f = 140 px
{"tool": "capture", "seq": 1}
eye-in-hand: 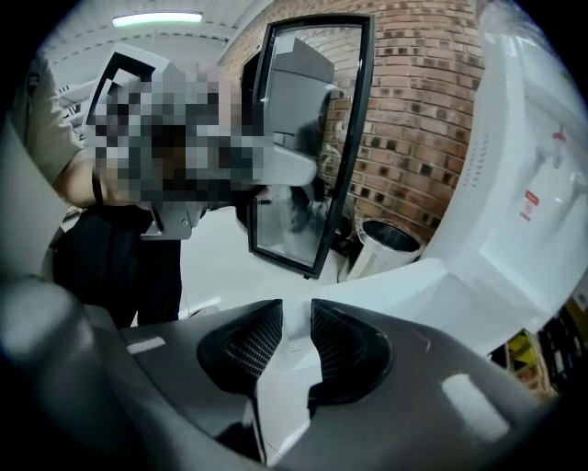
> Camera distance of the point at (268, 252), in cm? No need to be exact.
Maybe 67 cm.
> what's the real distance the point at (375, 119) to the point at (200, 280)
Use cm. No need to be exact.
Roughly 106 cm in a straight line.
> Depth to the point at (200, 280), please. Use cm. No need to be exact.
The camera is 53 cm from the point at (200, 280).
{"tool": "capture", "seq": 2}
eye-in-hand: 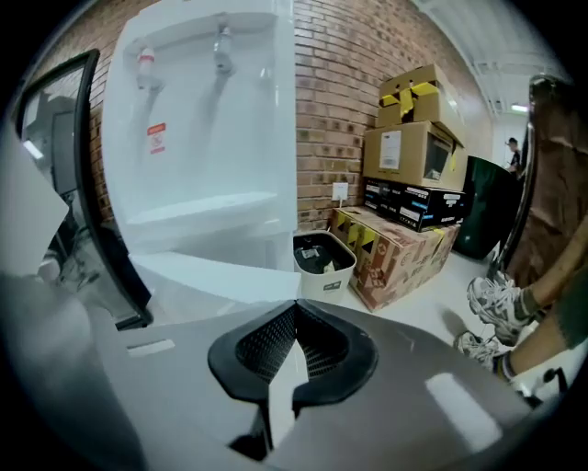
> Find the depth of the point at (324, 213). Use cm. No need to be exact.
Maybe 70 cm.
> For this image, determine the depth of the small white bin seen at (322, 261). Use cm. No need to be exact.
53 cm.
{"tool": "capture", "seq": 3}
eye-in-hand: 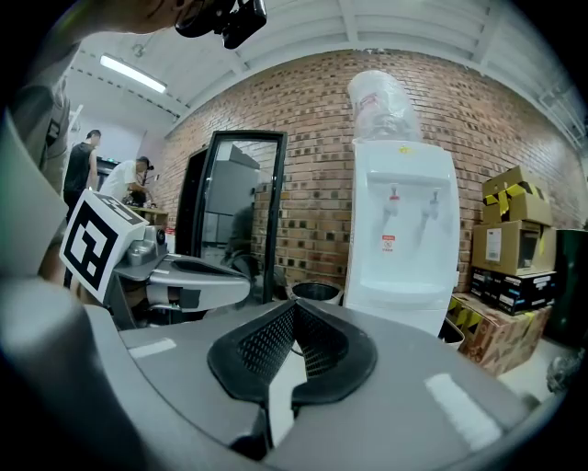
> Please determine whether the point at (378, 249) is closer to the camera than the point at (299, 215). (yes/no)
yes
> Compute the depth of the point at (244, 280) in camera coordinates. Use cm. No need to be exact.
I'd estimate 15 cm.
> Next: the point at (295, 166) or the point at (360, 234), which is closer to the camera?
The point at (360, 234) is closer.
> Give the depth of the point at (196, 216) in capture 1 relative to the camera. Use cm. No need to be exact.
The point at (196, 216) in capture 1 sits about 11 cm away.
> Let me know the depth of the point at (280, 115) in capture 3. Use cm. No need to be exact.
About 92 cm from the camera.
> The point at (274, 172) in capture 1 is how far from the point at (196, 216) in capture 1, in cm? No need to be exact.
8 cm
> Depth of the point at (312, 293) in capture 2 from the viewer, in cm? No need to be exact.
The point at (312, 293) in capture 2 sits about 39 cm away.
